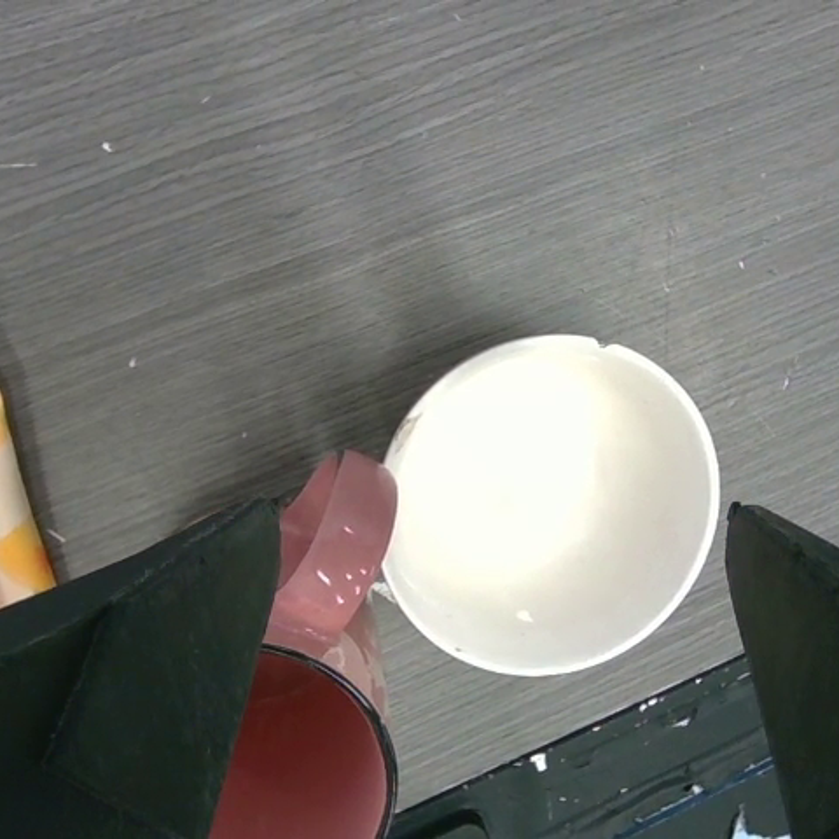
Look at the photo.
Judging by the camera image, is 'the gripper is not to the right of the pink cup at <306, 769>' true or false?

false

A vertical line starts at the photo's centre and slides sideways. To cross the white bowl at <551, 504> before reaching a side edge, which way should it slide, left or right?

right

